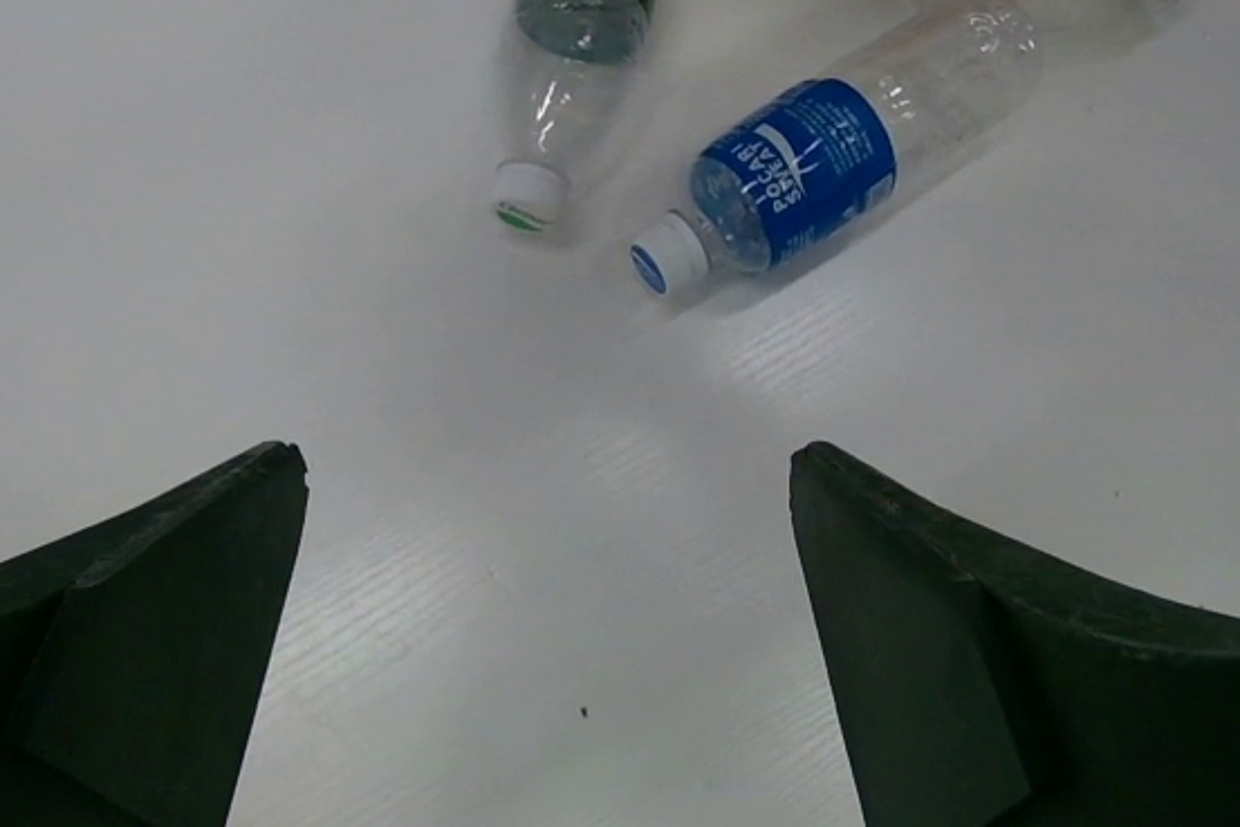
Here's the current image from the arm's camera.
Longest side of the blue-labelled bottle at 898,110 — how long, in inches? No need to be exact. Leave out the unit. 8
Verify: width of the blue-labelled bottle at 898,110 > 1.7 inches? yes
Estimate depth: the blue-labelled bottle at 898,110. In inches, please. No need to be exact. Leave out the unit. 15
